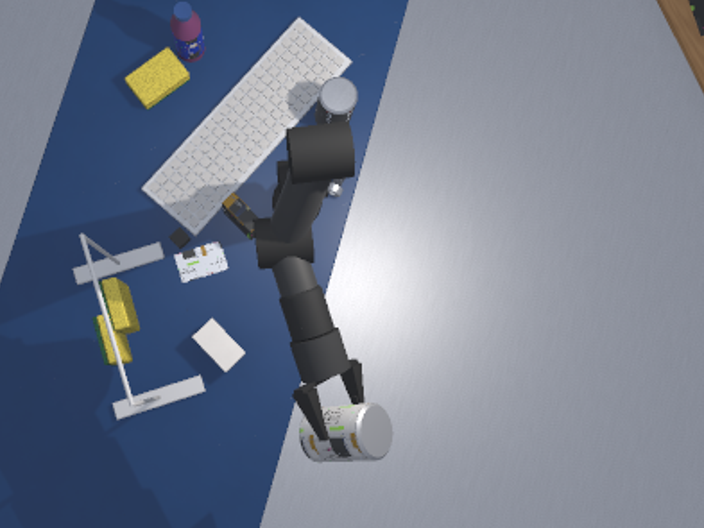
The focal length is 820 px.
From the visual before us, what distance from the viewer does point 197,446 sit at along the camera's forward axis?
140.8cm

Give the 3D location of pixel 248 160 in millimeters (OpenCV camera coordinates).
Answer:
(-188, -187, 1465)

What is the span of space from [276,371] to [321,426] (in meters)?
0.392

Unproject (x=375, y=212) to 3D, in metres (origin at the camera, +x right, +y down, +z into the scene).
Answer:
(0.058, -0.135, 2.130)

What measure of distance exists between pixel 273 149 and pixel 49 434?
2.098 feet

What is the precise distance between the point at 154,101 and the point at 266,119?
0.666 ft

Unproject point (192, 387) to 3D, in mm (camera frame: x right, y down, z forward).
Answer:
(-279, 216, 1408)

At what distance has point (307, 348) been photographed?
106.1 centimetres

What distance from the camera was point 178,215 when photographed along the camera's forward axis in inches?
56.74

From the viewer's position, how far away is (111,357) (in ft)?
3.677

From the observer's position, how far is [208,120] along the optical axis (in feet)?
4.820

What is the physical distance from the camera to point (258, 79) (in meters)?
1.489

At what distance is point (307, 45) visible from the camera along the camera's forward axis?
4.936 feet

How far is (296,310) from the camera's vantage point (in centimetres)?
106.2

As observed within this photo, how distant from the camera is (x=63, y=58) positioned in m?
2.089
